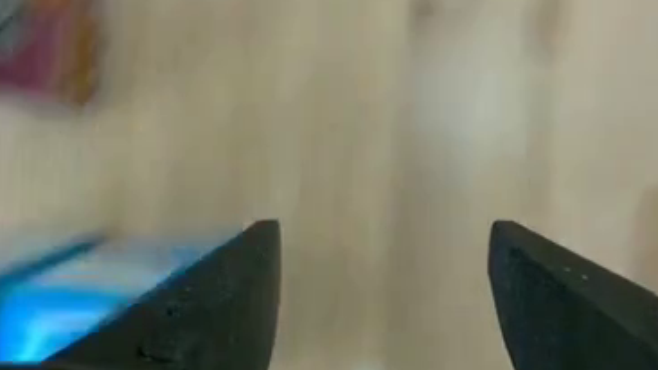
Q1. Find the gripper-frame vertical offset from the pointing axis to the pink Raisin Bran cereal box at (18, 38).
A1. The up/down move of the end effector in its own frame that lines it up with the pink Raisin Bran cereal box at (18, 38) is 2.2 cm up.

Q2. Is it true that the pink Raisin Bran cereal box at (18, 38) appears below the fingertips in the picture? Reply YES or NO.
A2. NO.

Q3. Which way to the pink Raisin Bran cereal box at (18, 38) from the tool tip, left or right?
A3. Compared with the jaws, the pink Raisin Bran cereal box at (18, 38) is off to the left.

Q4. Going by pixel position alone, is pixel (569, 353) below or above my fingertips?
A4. Pixel (569, 353) appears below the fingertips in the frame.

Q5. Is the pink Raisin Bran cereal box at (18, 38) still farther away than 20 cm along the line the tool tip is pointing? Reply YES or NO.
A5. NO

